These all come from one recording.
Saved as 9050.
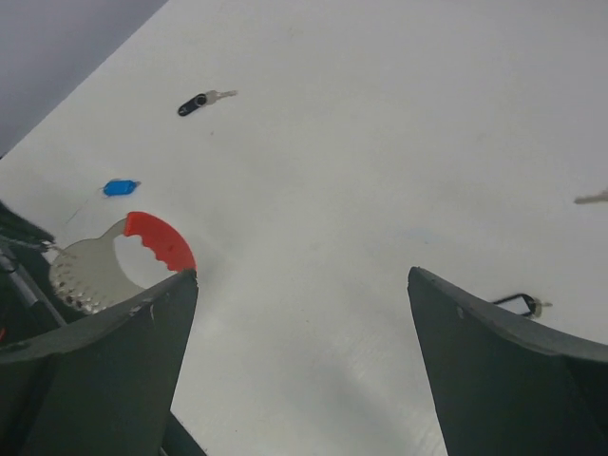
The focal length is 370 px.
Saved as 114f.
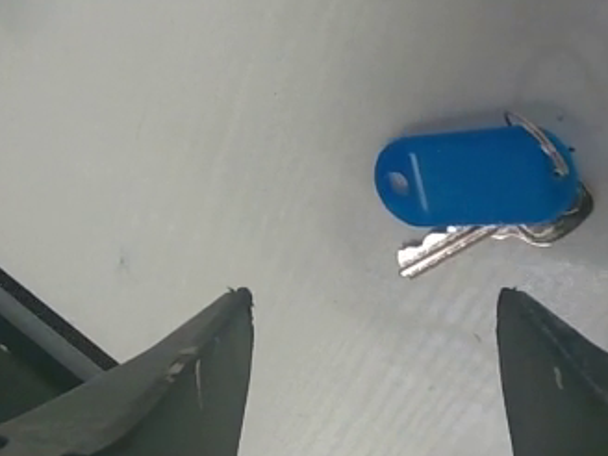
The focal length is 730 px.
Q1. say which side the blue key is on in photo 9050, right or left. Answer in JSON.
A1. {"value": "left"}

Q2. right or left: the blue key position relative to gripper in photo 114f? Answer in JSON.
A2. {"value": "right"}

